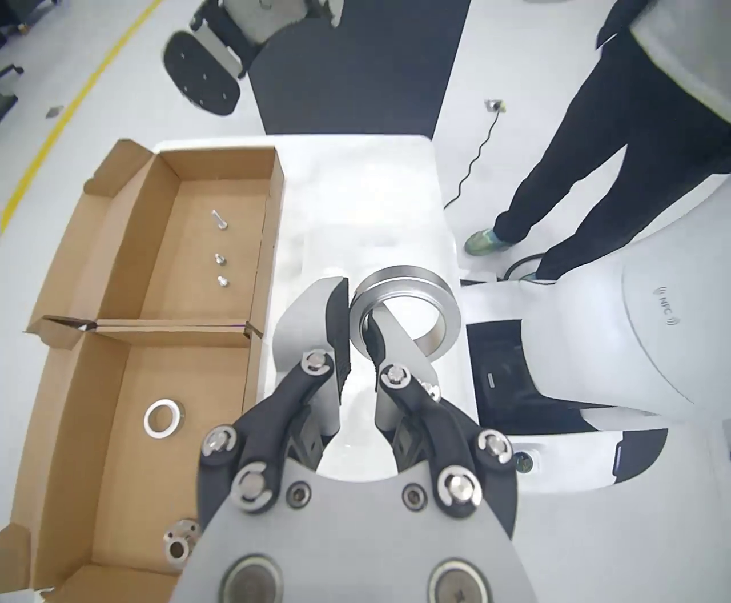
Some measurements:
Q: How far does pixel 468,133 lie from the point of view of this shot?
A: 1.609 m
Q: More than 0.19 m between the camera and the flanged hub at 179,544?
A: Yes
Q: Judge whether pixel 539,25 lies more than 1 m away from the camera.
A: Yes
Q: Pixel 535,103 further away than pixel 428,119?
A: Yes
Q: Q: distance between pixel 457,450 and the flanged hub at 179,544?
A: 0.417 m
Q: depth of pixel 450,354
A: 0.401 m
Q: Along the viewing direction, how far away is pixel 457,450?
A: 0.067 m
